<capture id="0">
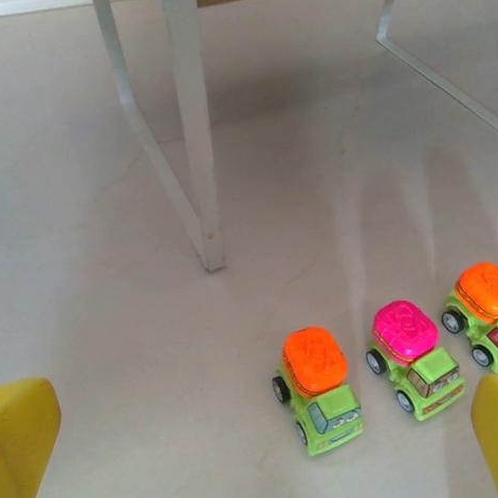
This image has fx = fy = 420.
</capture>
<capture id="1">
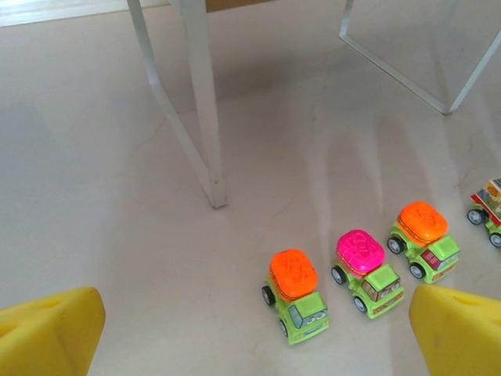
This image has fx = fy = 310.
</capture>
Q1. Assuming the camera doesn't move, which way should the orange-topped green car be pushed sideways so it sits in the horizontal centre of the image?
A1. left

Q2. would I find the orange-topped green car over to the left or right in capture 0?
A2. right

